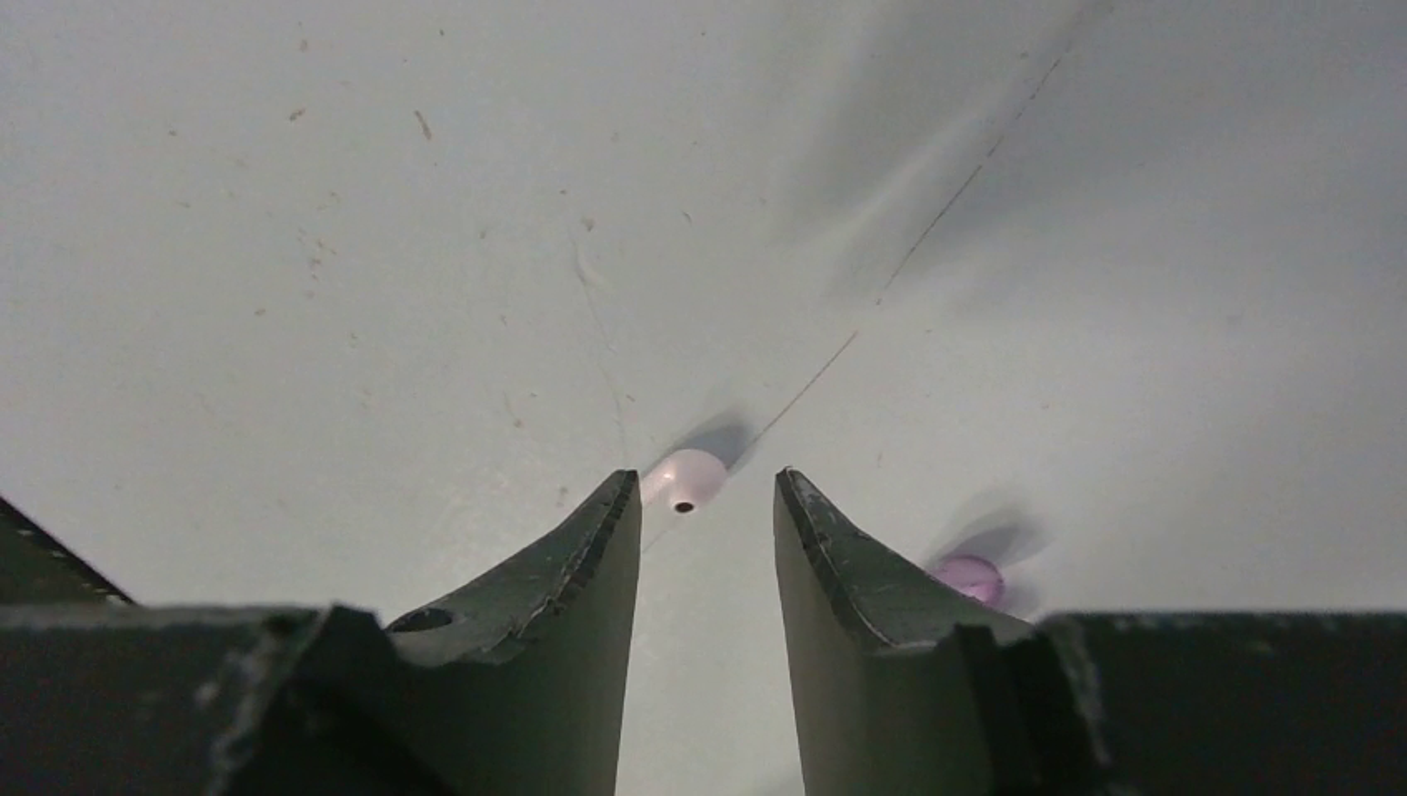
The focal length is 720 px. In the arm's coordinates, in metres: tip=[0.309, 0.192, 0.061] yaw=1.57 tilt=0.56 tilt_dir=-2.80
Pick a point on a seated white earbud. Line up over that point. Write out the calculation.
Seated white earbud: pixel (686, 480)
Going straight down, the gripper lands at: (744, 404)
Offset right in the image ≈ -0.016 m
Offset up in the image ≈ -0.023 m
Image right, in the arm's axes = (cos(yaw), sin(yaw)) = (cos(1.57), sin(1.57)) = (0.001, 1.000)
Image up, in the arm's axes = (-sin(yaw), cos(yaw)) = (-1.000, 0.001)
Move = offset right × image right + offset up × image up = -0.016 × (0.001, 1.000) + (-0.023) × (-1.000, 0.001) = (0.023, -0.016) m
Target = tip + move = (0.309, 0.192) + (0.023, -0.016) = (0.332, 0.176) m
Length of the move = √(0.023² + (-0.016)²) = 0.028 m
Lined up to begin with (within 0.02 m)? 0.028 ≥ 0.02, so no
